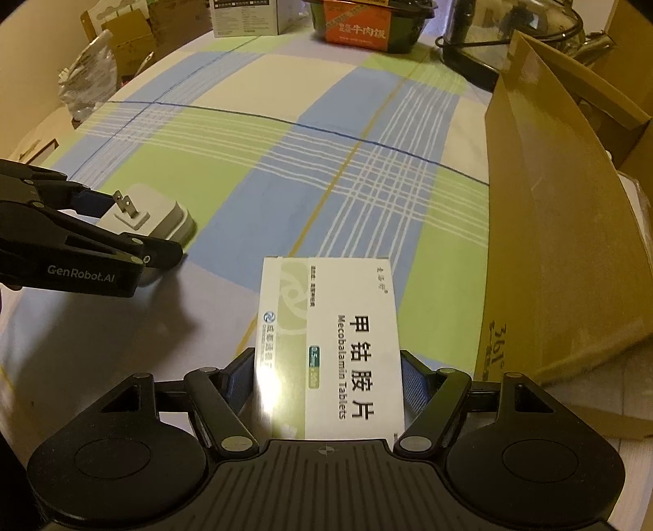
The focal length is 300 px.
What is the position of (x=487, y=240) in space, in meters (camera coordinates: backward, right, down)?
(-0.212, 0.124, -0.033)

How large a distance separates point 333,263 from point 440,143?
0.670 ft

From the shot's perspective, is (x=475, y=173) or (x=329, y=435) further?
(x=475, y=173)

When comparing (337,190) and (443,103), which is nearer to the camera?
(337,190)

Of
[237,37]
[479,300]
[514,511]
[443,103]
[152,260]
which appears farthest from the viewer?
[237,37]

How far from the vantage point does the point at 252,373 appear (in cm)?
12.4

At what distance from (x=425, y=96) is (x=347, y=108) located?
109mm

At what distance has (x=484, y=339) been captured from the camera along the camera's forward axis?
0.546ft

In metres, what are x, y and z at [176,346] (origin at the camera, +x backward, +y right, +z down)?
(-0.167, -0.091, 0.038)

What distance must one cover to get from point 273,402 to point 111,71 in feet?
4.104

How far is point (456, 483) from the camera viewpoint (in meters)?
0.044

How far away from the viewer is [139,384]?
73 millimetres

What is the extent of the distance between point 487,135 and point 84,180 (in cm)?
43.9

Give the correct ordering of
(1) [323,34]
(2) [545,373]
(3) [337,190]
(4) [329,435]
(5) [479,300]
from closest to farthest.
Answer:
1. (2) [545,373]
2. (4) [329,435]
3. (5) [479,300]
4. (3) [337,190]
5. (1) [323,34]

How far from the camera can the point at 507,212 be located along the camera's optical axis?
0.590 feet

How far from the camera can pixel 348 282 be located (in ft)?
0.477

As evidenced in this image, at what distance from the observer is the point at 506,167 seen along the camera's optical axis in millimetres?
196

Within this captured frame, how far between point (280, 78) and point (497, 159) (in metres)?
0.273

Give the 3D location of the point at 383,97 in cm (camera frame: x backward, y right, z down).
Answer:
(-30.1, 6.5, -21.2)

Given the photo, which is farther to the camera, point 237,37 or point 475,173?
point 237,37

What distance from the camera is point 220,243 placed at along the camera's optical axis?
20.2cm

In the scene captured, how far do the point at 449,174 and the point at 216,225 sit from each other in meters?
0.200

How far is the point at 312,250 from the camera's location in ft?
0.662
